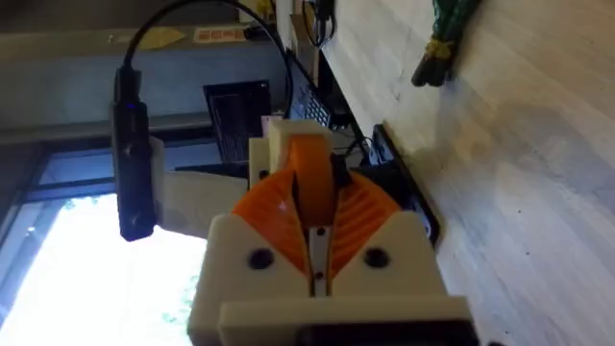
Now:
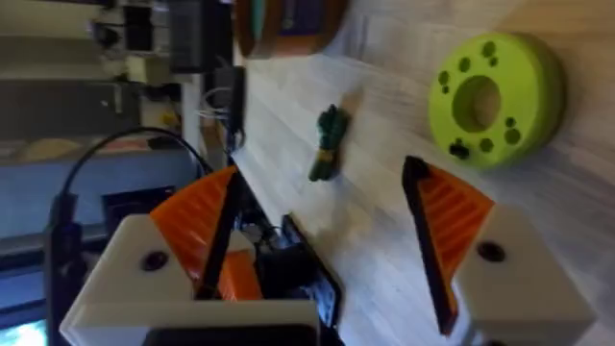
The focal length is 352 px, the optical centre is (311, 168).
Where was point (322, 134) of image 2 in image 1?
[439, 15]
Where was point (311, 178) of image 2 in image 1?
[417, 81]
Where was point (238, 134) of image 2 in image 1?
[329, 21]
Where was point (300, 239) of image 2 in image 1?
[393, 156]
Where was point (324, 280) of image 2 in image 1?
[419, 209]
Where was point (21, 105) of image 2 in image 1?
out of view
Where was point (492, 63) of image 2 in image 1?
out of view
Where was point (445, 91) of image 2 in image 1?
out of view
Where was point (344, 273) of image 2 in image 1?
[445, 206]
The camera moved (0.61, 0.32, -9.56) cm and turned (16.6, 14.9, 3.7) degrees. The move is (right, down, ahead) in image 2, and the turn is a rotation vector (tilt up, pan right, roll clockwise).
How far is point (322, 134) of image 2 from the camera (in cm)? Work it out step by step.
In image 1: (439, 15)
Lens distortion: small
With the camera's turn undone = (439, 15) rotated by (-16.6, -14.9, -3.7) degrees = (330, 126)
Shift in x = 330 - 322 = 8 px, too small to triangulate
Estimated depth: about 43.8 cm
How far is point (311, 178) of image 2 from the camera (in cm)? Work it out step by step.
In image 1: (417, 81)
Lens distortion: small
With the camera's turn undone = (417, 81) rotated by (-16.6, -14.9, -3.7) degrees = (318, 183)
Shift in x = 318 - 311 = 7 px, too small to triangulate
Estimated depth: about 46.7 cm
